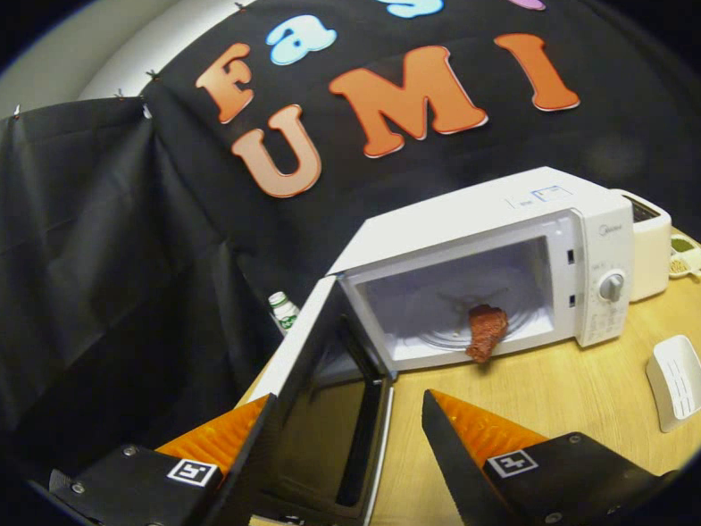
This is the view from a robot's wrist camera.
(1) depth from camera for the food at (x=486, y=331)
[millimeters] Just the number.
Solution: 379
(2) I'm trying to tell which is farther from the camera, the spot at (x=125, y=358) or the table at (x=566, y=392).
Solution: spot at (x=125, y=358)
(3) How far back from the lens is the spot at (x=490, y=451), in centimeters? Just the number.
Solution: 7.3
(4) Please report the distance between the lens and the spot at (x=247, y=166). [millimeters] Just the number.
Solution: 895
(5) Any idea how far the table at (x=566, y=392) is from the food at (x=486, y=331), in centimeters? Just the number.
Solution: 16.6
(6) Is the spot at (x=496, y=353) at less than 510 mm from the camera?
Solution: Yes.
